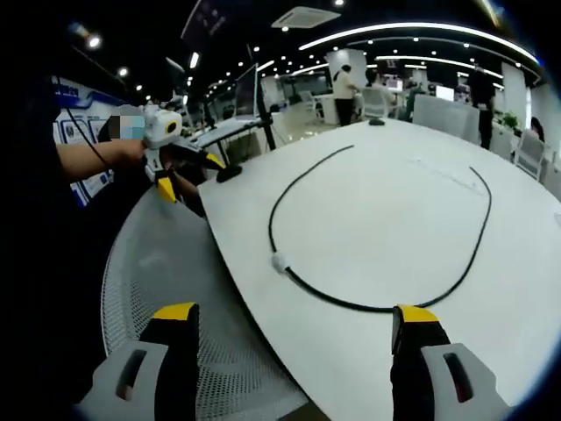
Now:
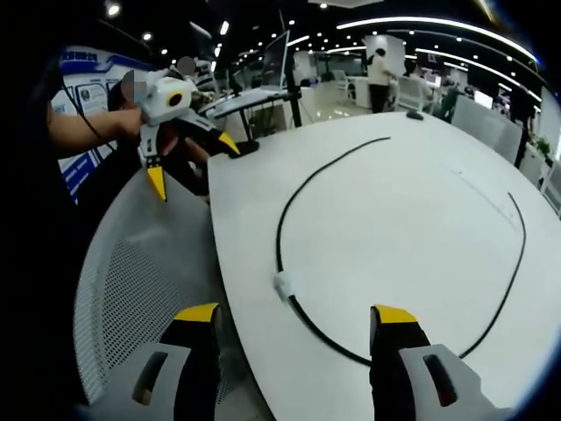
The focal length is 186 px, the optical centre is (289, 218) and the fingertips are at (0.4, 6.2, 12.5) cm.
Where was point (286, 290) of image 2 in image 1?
[282, 264]
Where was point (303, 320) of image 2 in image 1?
[299, 284]
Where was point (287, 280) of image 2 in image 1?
[281, 256]
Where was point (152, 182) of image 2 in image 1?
[163, 190]
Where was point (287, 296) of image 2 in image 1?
[284, 269]
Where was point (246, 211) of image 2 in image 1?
[239, 220]
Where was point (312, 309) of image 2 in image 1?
[306, 275]
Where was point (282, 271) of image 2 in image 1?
[277, 251]
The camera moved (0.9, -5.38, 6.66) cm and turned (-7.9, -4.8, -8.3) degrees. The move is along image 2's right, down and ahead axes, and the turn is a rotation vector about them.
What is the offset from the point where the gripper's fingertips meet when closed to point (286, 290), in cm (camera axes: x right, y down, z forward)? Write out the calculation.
Same point in image 1: (282, 264)
Lens distortion: small
With the camera's turn undone = (282, 264) rotated by (7.9, 4.8, 8.3) degrees = (293, 237)
Shift in y = 237 - 290 = -53 px
Pixels from centre = 237 - 218 = 19 px
Depth = (focal length * move down - pixels from centre * move ahead) / shift = (186 * (-5.38) - 19 * 6.66) / (-53) = (-1000.68 - 126.54) / (-53) = -1127.22 / (-53) = 21.3 cm
Right of the camera ~ -0.3 cm
Down from the camera ~ 8.8 cm
From the fingertips = (right, down, depth) - fingertips = (-0.3, 8.8, 21.3) - (0.4, 6.2, 12.5) = (-0.7, 2.6, 8.8) cm
Would the fingertips close on that exact spot? no
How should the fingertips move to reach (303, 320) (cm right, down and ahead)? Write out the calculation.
Same point in image 1: (299, 284)
Lens distortion: too large to triangulate
Estimated depth ~ 18.9 cm
Right of the camera ~ 1.7 cm
Down from the camera ~ 11.7 cm
From the fingertips = (right, down, depth) - fingertips = (1.7, 11.7, 18.9) - (0.4, 6.2, 12.5) = (1.3, 5.5, 6.4) cm
Would the fingertips close on that exact spot? no
